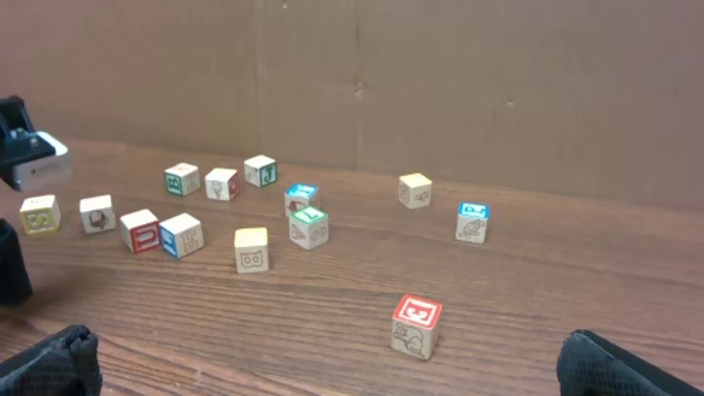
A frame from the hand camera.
depth from camera for the pale wooden cube at (418,312)
Reply in plain English.
Seen from the camera, the pale wooden cube at (418,312) lies at a depth of 33.5 cm.

Sideways move to line up with the pale wooden cube at (418,312), please. Reply in plain English.
The TCP must translate sideways to align with the pale wooden cube at (418,312), by 5.6 cm to the right.

